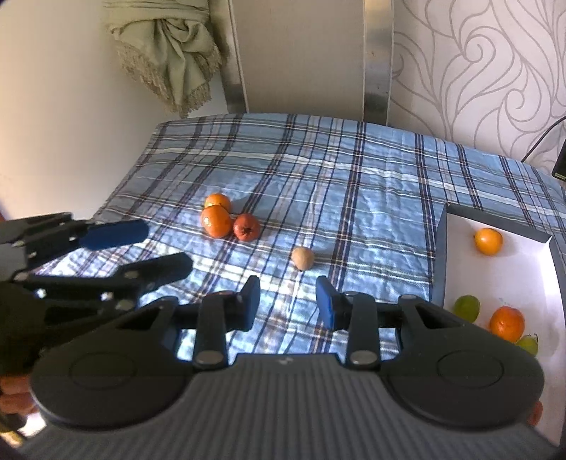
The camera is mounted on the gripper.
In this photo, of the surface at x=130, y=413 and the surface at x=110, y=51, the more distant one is the surface at x=110, y=51.
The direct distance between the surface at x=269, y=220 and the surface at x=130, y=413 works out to 29.2 cm.
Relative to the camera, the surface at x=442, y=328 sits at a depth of 6.1 cm.
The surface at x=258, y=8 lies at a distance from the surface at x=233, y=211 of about 44.3 cm.
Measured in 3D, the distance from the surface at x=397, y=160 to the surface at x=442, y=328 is 38.1 cm.
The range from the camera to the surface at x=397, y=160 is 39.5 cm.
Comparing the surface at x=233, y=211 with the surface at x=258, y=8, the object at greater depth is the surface at x=258, y=8.
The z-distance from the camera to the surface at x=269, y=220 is 32.2 cm.
